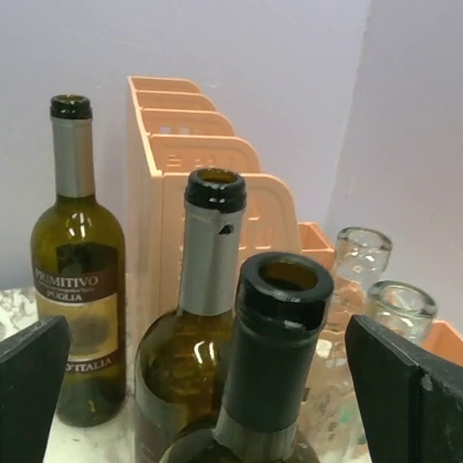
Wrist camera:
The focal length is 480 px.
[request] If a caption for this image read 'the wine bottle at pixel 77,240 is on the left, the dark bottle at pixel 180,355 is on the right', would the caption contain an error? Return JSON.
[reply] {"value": "no"}
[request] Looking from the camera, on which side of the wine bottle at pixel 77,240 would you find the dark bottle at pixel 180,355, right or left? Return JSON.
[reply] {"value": "right"}
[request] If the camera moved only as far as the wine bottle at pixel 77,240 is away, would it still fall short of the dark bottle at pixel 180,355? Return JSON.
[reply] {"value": "no"}
